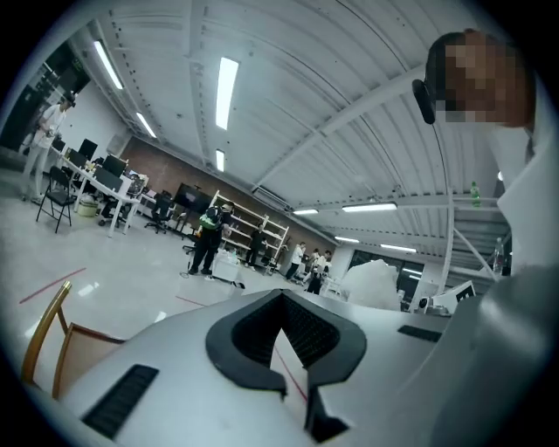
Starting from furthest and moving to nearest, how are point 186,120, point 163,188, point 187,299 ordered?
1. point 163,188
2. point 186,120
3. point 187,299

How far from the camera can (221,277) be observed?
240.5cm

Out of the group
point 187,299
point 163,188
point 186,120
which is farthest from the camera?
point 163,188

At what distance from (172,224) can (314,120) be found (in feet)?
16.300

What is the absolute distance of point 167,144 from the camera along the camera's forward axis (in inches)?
139.83

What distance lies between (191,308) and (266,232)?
3732 millimetres

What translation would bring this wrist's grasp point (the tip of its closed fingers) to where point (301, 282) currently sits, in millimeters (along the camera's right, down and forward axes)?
(917, 2231, 4921)

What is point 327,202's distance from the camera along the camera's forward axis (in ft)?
12.360

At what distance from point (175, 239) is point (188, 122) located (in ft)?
10.400

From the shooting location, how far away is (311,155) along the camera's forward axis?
2.261 m

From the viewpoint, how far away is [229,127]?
7.316 feet

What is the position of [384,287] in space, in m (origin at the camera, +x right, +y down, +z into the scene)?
(0.159, 0.093, 0.156)

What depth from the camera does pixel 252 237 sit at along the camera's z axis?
4649mm

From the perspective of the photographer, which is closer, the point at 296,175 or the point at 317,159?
the point at 317,159

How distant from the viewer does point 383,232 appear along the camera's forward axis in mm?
3665

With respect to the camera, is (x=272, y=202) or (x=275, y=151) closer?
(x=275, y=151)

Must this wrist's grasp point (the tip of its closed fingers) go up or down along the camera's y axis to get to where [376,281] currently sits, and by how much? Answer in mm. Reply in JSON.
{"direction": "down", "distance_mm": 31}

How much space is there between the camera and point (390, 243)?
13.192 feet

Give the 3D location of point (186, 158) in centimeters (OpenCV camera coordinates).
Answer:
(-336.9, -246.9, 394.1)

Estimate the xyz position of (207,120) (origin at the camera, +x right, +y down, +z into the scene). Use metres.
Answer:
(-1.504, -2.239, 2.141)

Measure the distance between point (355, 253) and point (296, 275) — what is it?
2.825m

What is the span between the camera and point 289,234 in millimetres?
5658

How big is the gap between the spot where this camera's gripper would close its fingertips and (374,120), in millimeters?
2029

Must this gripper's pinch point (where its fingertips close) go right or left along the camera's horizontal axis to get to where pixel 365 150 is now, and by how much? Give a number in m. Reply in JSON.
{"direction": "right", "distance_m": 1.290}

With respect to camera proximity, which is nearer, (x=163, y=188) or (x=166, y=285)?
(x=166, y=285)

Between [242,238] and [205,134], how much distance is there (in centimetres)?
351.0

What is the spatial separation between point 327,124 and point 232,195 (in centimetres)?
416.8
